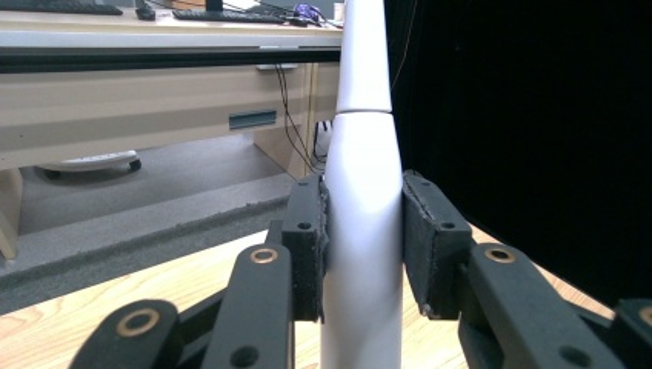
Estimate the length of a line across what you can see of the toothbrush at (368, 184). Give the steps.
Real size ≈ 2.3 cm
Opposite edges: (324, 183), (401, 185)
Size in pixels = √((401 − 324)² + (185 − 183)²) = 77 px
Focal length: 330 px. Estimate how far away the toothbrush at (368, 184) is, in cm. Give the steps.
Distance = focal length × real size ÷ size in pixels = 330 × 2.3 ÷ 77 = 9.9 cm
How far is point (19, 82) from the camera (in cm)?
91.7
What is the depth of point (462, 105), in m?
0.921
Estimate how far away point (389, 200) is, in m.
0.096
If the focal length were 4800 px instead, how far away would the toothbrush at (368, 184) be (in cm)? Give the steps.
Distance = focal length × real size ÷ size in pixels = 4800 × 2.3 ÷ 77 = 143.4 cm
